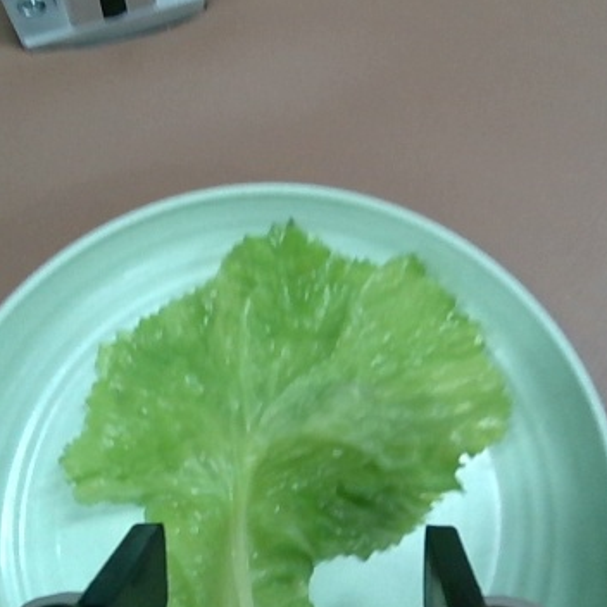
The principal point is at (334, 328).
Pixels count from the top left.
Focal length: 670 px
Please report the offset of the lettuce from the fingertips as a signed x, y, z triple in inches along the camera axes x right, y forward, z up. (-0.1, 1.1, 1.3)
